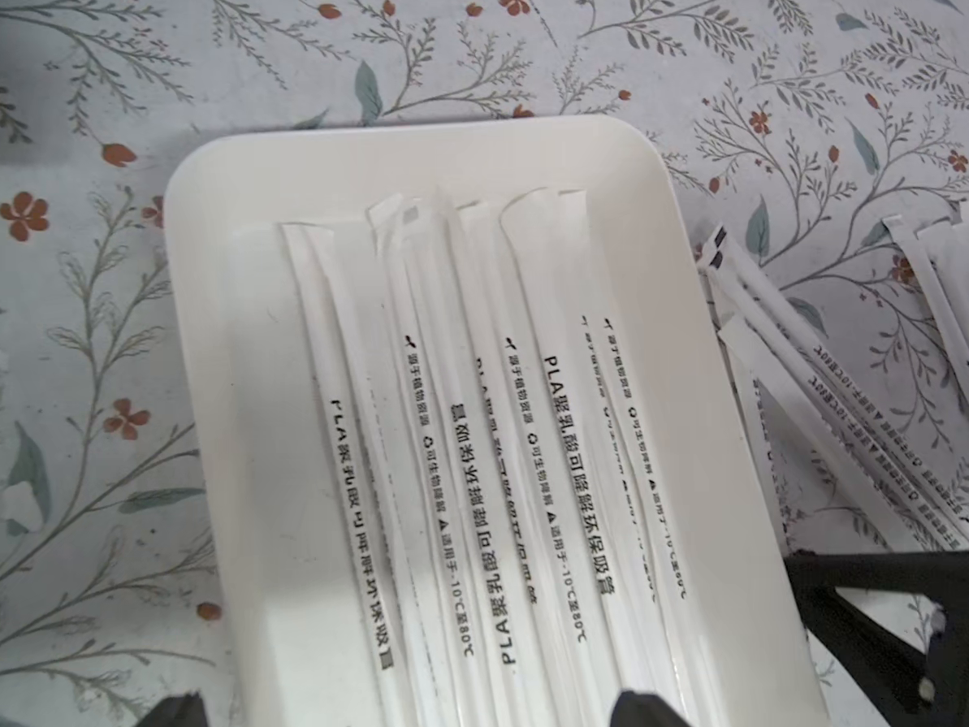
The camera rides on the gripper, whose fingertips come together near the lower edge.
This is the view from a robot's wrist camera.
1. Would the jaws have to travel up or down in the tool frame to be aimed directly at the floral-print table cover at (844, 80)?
Up.
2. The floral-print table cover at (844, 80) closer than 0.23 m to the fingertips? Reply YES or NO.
NO.
